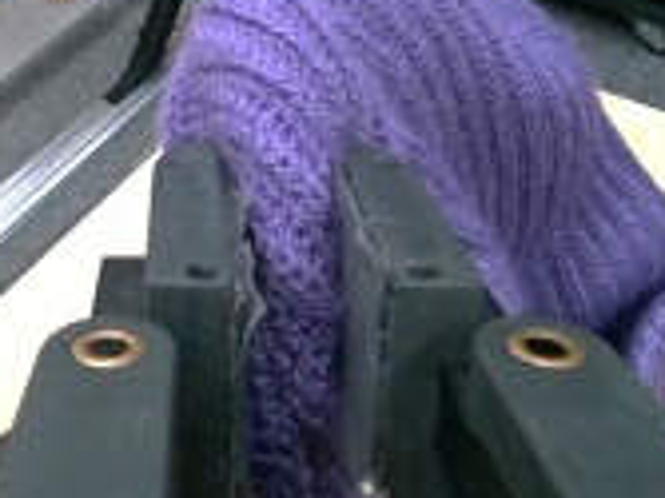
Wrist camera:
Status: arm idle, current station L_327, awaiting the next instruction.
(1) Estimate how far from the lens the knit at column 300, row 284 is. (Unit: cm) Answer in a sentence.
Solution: The knit at column 300, row 284 is at a depth of 9.2 centimeters.
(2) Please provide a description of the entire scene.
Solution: Two dark gripper fingers with worn inner pads extend into view, with purple ribbed knitted fabric between and beyond them. The fabric rests over a pale surface. A metallic rail and grey flooring are visible in the background.
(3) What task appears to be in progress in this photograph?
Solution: Gripping or handling a knitted item
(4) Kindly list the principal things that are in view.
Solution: Gripper fingers, purple knitted fabric, pale surface, metallic rail, grey floor
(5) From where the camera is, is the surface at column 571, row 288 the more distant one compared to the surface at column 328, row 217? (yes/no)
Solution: Yes
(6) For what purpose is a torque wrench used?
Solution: A torque wrench is used to tighten a fastener to a specified torque.
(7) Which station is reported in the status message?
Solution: L_327
